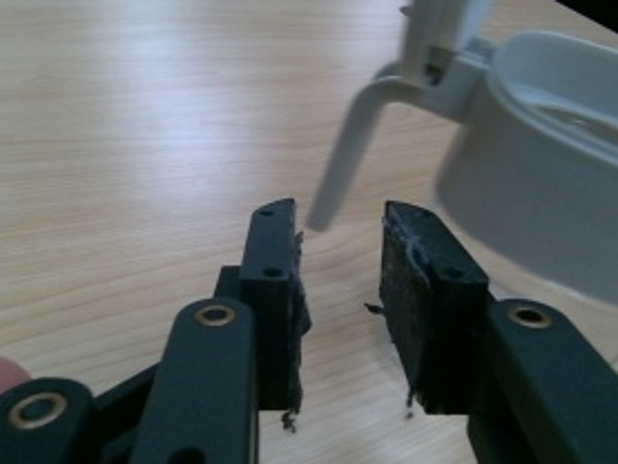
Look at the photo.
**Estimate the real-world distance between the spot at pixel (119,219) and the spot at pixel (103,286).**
They're about 0.036 meters apart.

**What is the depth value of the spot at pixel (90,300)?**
About 0.172 meters.

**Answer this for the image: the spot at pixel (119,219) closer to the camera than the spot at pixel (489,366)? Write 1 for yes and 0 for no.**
0

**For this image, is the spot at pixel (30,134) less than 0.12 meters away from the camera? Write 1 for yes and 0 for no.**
0

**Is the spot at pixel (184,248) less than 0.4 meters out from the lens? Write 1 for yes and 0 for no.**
1

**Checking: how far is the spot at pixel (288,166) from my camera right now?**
Looks like 0.255 meters.

